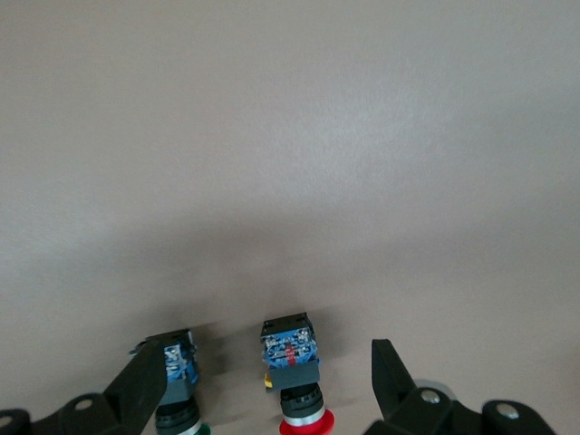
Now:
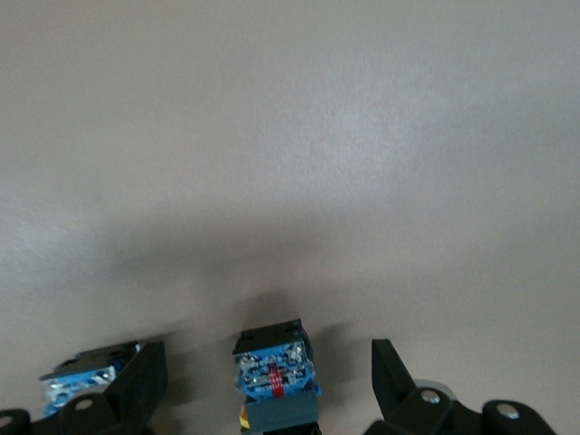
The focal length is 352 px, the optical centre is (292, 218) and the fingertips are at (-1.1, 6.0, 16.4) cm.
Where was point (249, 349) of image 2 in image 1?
[271, 333]
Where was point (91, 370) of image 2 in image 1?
[164, 346]
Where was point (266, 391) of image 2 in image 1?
[284, 361]
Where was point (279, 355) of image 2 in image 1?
[292, 336]
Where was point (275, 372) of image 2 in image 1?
[289, 348]
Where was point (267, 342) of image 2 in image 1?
[283, 328]
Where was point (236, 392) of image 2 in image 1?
[263, 362]
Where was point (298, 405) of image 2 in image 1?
[305, 371]
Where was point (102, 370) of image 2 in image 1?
[171, 347]
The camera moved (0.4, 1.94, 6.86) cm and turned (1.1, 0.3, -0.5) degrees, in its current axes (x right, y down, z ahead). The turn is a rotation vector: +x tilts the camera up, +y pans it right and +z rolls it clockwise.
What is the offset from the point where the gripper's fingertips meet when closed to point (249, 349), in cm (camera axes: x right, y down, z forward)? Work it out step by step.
In image 1: (271, 333)
Lens distortion: small
Without the rotation = (271, 333) rotated by (-1.1, -0.3, 0.5) degrees = (268, 340)
Parallax in x = 268 - 249 = 19 px
Pixels from centre = 268 - 292 = -24 px
Depth = (focal length * move right - pixels from centre * move ahead) / parallax = (352 * 0.4 - (-24) * 6.86) / 19 = (140.8 - (-164.64)) / 19 = 305.44 / 19 = 16.1 cm
Right of the camera = (x - centre x) * depth / focal length = (249 - 292) * 16.1 / 352 = -2.0 cm
Down from the camera = (y - centre y) * depth / focal length = (349 - 218) * 16.1 / 352 = 6.0 cm
Offset = (right, down, depth) - fingertips = (-2.0, 6.0, 16.1) - (-1.1, 6.0, 16.4) = (-0.9, 0.0, -0.3) cm
Between the fingers? yes
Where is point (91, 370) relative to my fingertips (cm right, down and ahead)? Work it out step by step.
In image 1: (164, 346)
Lens distortion: small
Without the rotation = (164, 346) rotated by (-1.1, -0.3, 0.5) degrees = (160, 353)
Parallax in x = 160 - 91 = 69 px
Pixels from centre = 160 - 292 = -132 px
Depth = (focal length * move right - pixels from centre * move ahead) / parallax = (352 * 0.4 - (-132) * 6.86) / 69 = (140.8 - (-905.52)) / 69 = 1046.32 / 69 = 15.2 cm
Right of the camera = (x - centre x) * depth / focal length = (91 - 292) * 15.2 / 352 = -8.7 cm
Down from the camera = (y - centre y) * depth / focal length = (370 - 218) * 15.2 / 352 = 6.6 cm
Offset = (right, down, depth) - fingertips = (-8.7, 6.6, 15.2) - (-1.1, 6.0, 16.4) = (-7.6, 0.6, -1.2) cm
Between the fingers? no
